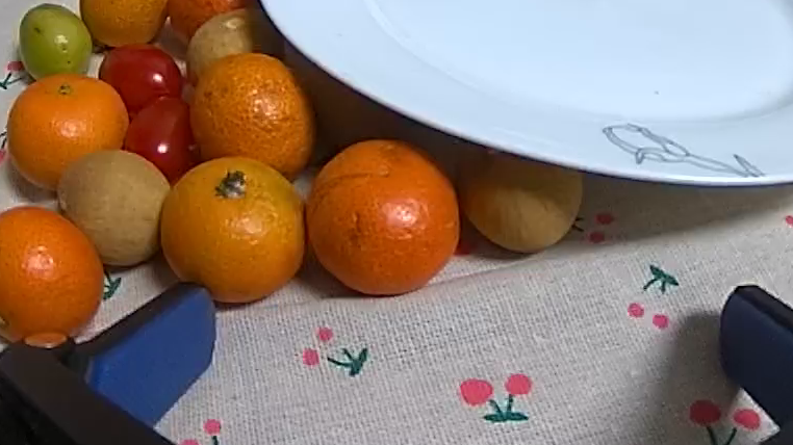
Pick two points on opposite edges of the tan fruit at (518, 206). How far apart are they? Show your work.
Actual size ≈ 2.6 cm
Opposite edges: (460, 194), (575, 218)
Apparent size = √((575 − 460)² + (218 − 194)²) = 117 px
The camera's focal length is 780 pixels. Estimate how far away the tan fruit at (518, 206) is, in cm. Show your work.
Depth = focal length × actual size / apparent size = 780 × 2.6 / 117 = 17.3 cm
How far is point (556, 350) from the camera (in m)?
0.151
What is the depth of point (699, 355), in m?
0.149
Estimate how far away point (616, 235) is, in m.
0.174
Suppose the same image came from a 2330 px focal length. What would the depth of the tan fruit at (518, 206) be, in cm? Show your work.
Depth = focal length × actual size / apparent size = 2330 × 2.6 / 117 = 51.8 cm
